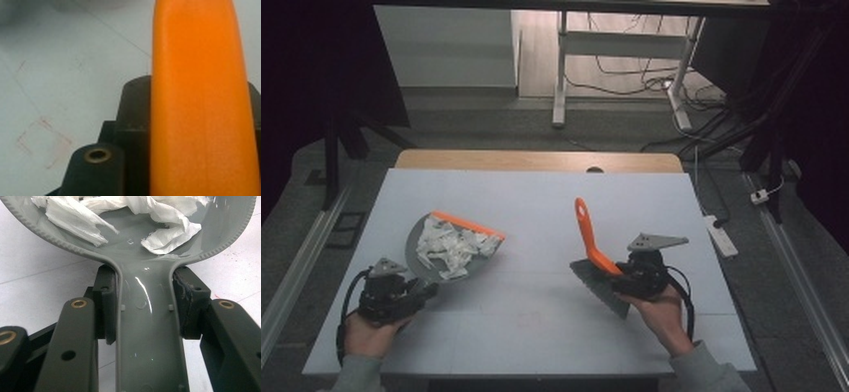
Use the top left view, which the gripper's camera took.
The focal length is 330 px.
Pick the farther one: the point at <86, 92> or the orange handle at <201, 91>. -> Checking the point at <86, 92> against the orange handle at <201, 91>, the farther from the camera turns out to be the point at <86, 92>.
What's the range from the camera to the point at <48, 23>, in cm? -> The depth of the point at <48, 23> is 32.9 centimeters.
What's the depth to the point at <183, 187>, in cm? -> The distance between the lens and the point at <183, 187> is 6.8 centimeters.
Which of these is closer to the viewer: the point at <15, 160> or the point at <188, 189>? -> Looking at the point at <15, 160> and the point at <188, 189>, the camera sits closer to the point at <188, 189>.
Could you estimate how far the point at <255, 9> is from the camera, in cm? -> In camera coordinates, the point at <255, 9> has a depth of 24.2 centimeters.
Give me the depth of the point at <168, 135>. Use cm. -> In camera coordinates, the point at <168, 135> has a depth of 7.4 centimeters.
